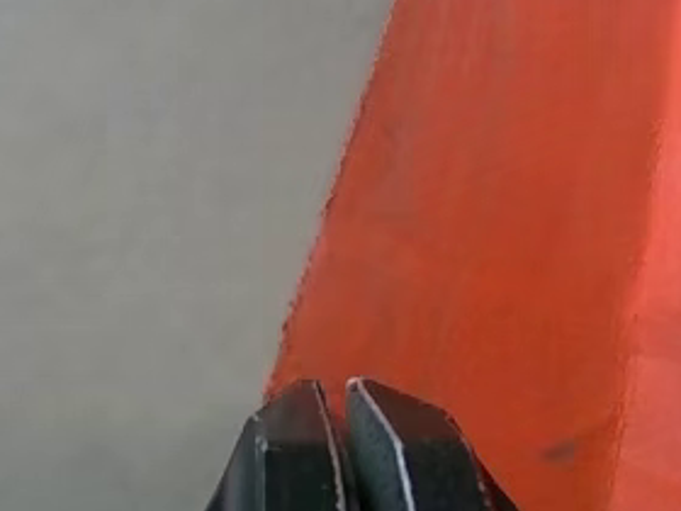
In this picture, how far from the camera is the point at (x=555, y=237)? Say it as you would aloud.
Twelve centimetres.

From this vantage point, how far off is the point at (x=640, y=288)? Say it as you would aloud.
Twelve centimetres.

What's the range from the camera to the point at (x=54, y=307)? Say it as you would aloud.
Eleven centimetres.

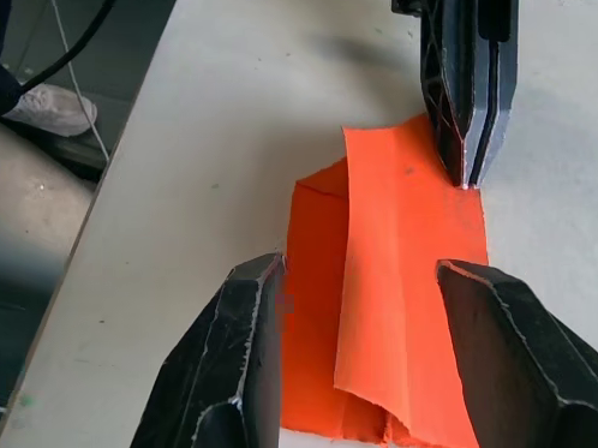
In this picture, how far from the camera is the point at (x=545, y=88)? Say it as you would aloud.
Twenty centimetres.

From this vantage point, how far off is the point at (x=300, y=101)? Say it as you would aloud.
Eighteen centimetres.

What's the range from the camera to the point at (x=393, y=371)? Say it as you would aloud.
Twelve centimetres.

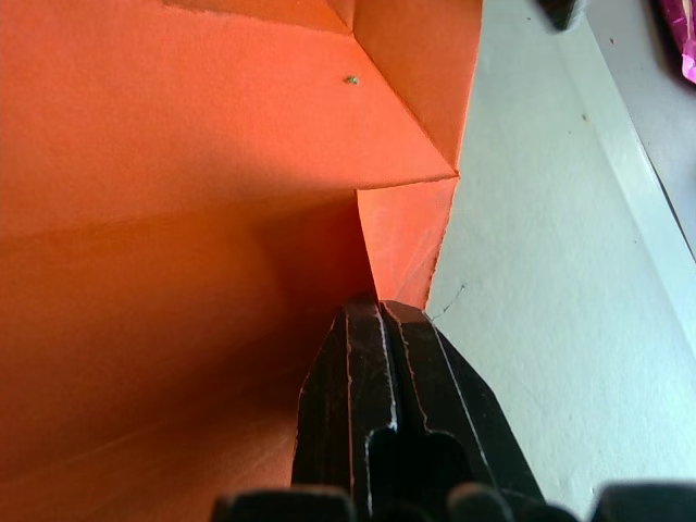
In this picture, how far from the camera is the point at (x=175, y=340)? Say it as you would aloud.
Nine centimetres.

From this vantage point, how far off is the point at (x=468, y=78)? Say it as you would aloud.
Thirteen centimetres.

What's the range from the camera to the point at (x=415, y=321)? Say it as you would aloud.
Eight centimetres.

